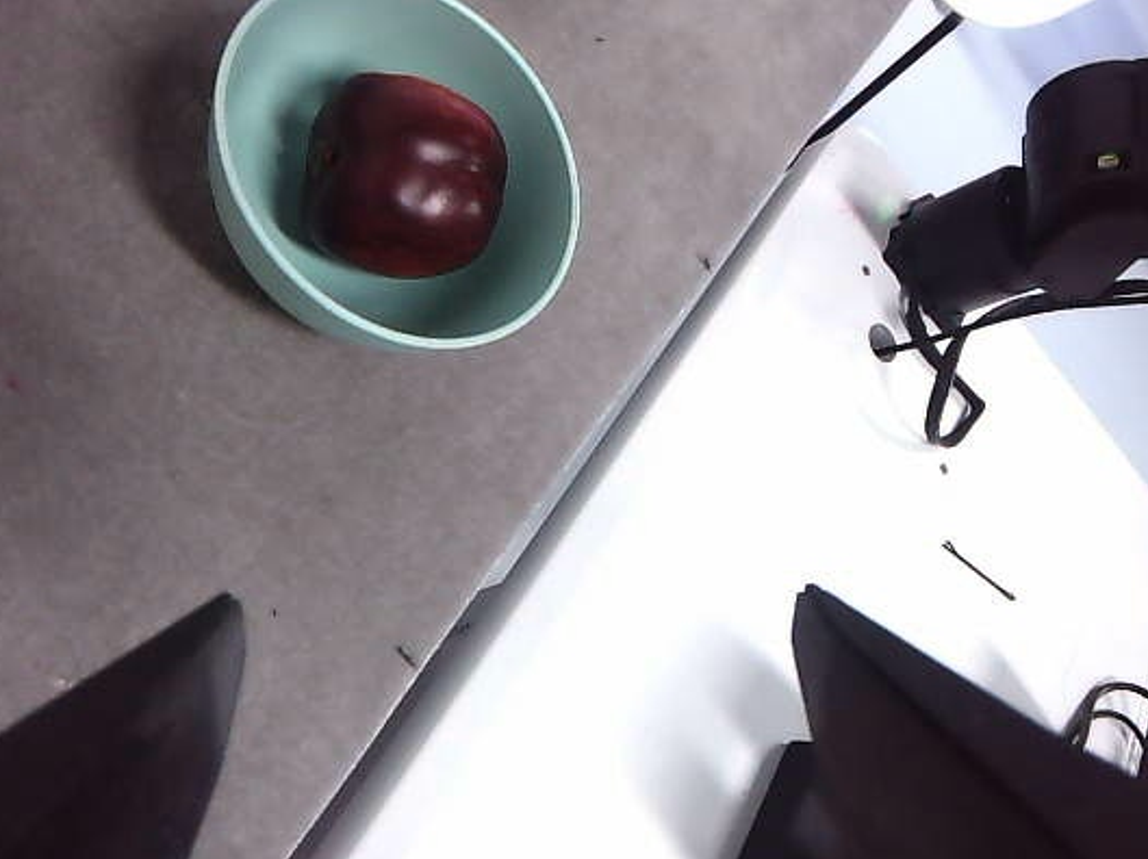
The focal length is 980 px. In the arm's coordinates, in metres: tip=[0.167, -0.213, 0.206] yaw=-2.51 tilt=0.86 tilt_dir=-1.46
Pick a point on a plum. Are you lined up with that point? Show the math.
Plum: pixel (409, 178)
Going straight down, the gripper lands at: (190, 695)
Error right in the picture ≈ 0.032 m
Error up in the picture ≈ 0.142 m
Picture right, in the arm's axes = (cos(yaw), sin(yaw)) = (cos(-2.51), sin(-2.51)) = (-0.807, -0.590)
Picture up, in the arm's axes = (-sin(yaw), cos(yaw)) = (0.590, -0.807)
Move = error right × picture right + error up × picture up = 0.032 × (-0.807, -0.590) + 0.142 × (0.590, -0.807) = (0.058, -0.133) m
Target = tip + move = (0.167, -0.213) + (0.058, -0.133) = (0.225, -0.346) m
Length of the move = √(0.058² + (-0.133)²) = 0.145 m
Lined up (within 0.02 m)? 0.145 ≥ 0.02, so no
